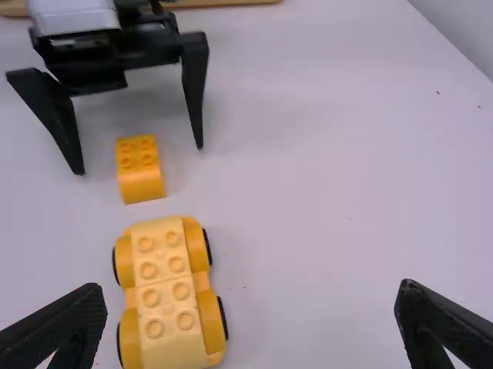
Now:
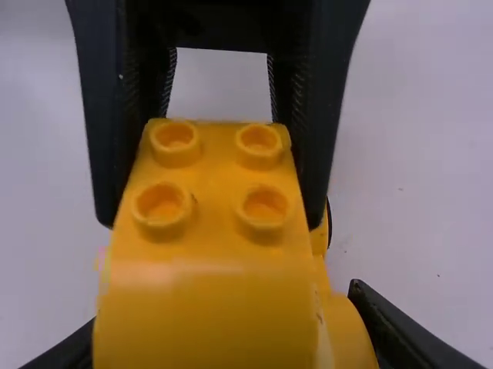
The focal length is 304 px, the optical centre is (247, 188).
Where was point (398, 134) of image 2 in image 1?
[259, 167]
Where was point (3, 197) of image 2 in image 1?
[3, 263]
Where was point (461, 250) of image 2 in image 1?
[286, 242]
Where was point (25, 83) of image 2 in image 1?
out of view
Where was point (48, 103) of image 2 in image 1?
[3, 177]
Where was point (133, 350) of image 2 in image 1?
on the gripper
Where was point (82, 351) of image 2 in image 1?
on the gripper
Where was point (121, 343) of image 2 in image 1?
on the gripper
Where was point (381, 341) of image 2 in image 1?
on the gripper
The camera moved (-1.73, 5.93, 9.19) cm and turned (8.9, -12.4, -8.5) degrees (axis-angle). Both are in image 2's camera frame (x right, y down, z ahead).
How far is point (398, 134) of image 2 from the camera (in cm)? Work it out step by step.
Same point in image 1: (259, 167)
Lens distortion: small
Without the rotation = (259, 167) rotated by (-8.9, 12.4, 8.5) degrees = (326, 222)
Parallax in y = 222 - 134 = 88 px
Pixels from centre = 222 - 188 = 34 px
Depth = (focal length · move down - pixels from centre · move ahead) / parallax = (304 · 5.93 - 34 · 9.19) / 88 = (1802.72 - 312.46) / 88 = 1490.26 / 88 = 16.9 cm
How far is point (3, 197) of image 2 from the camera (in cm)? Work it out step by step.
Same point in image 1: (3, 263)
Lens distortion: small
Without the rotation = (3, 263) rotated by (-8.9, 12.4, 8.5) degrees = (79, 272)
Parallax in x = 79 - 3 = 76 px
Pixels from centre = 79 - 247 = -168 px
Depth = (focal length · move right - pixels from centre · move ahead) / parallax = (304 · (-1.73) - (-168) · 9.19) / 76 = (-525.92 - (-1543.92)) / 76 = 1018 / 76 = 13.4 cm
